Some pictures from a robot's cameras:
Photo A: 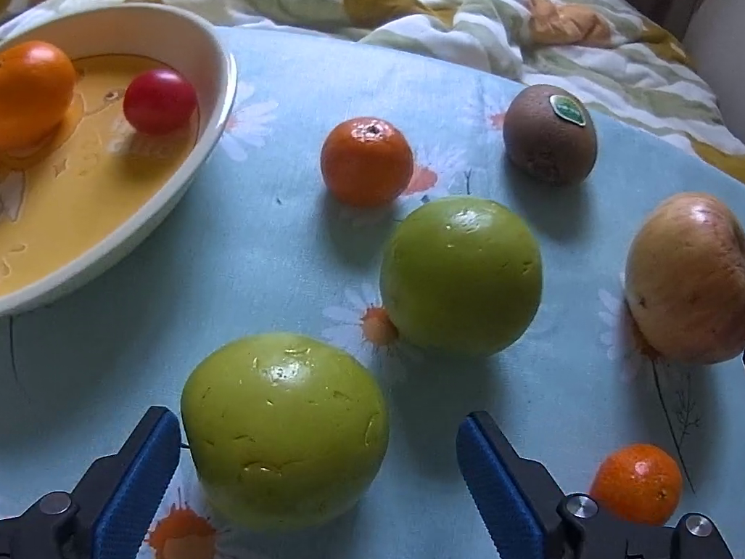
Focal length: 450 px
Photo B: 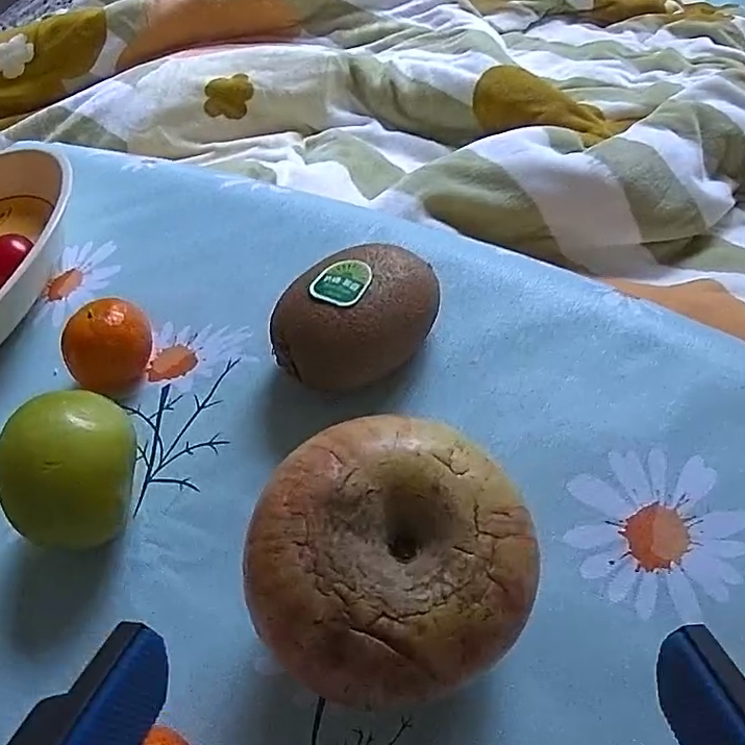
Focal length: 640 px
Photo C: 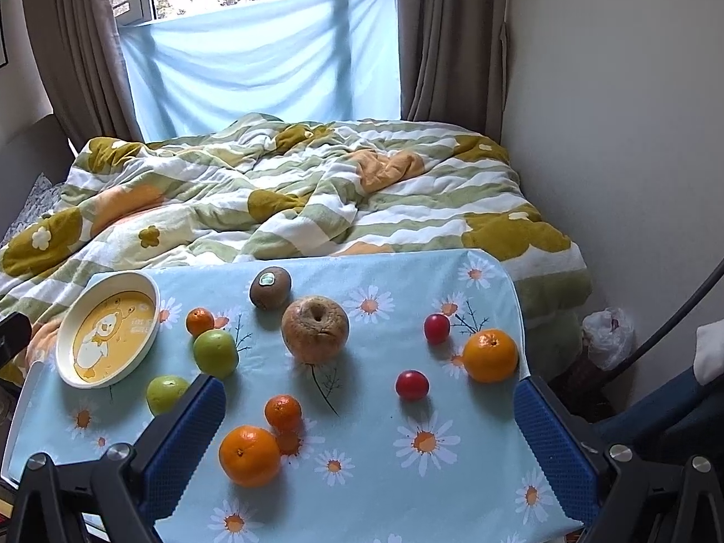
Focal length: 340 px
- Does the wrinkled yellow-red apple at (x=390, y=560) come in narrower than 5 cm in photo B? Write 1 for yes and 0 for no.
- 0
